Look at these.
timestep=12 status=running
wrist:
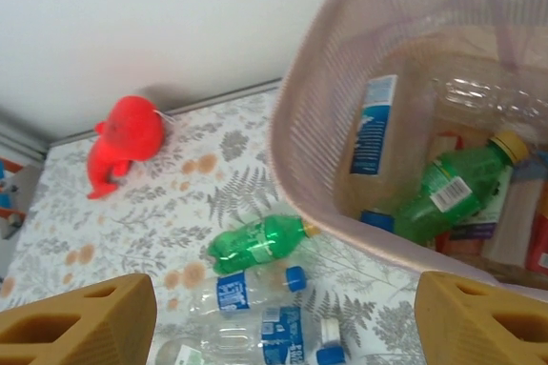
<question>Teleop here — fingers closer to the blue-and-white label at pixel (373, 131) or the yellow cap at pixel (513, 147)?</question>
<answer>blue-and-white label</answer>
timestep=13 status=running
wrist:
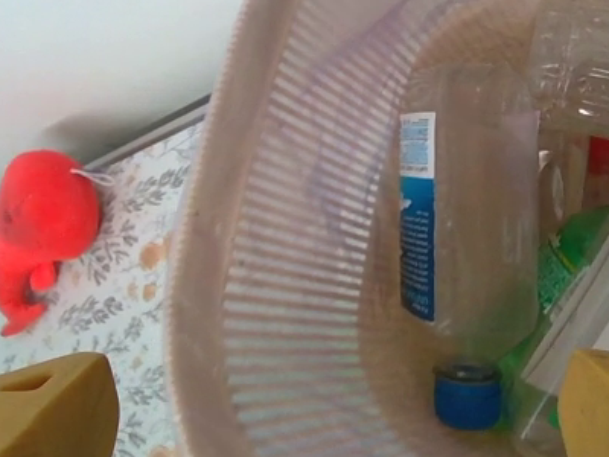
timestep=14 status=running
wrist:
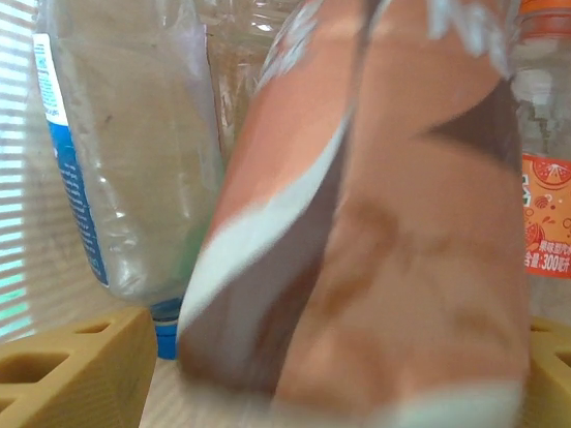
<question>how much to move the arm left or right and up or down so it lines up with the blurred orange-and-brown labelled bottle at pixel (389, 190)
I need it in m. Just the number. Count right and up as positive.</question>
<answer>(0.011, 0.045)</answer>
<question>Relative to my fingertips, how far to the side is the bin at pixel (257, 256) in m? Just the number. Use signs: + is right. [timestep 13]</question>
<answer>-0.028</answer>
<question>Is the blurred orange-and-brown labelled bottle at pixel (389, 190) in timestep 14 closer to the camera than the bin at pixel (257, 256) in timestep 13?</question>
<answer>Yep.</answer>
